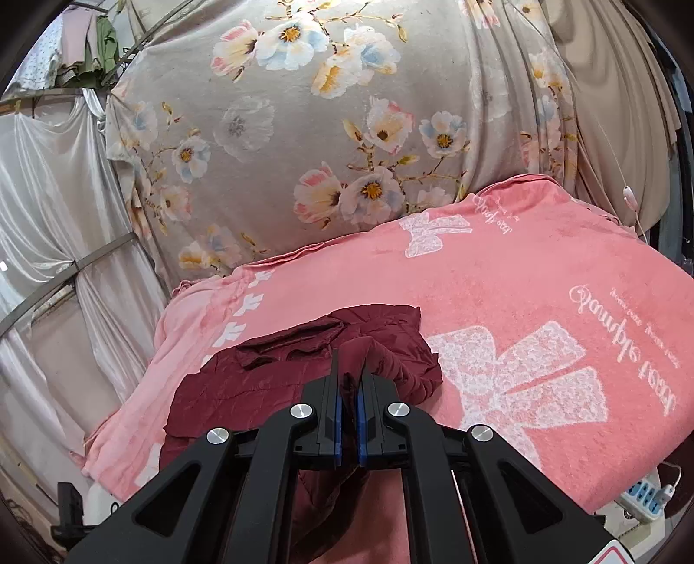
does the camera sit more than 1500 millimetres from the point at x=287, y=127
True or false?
false
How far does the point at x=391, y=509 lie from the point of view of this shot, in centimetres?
21.8
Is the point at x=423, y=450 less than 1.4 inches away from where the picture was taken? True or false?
false
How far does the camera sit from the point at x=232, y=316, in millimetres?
823
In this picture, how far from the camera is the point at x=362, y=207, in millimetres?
878
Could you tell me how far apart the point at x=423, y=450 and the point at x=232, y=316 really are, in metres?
0.861
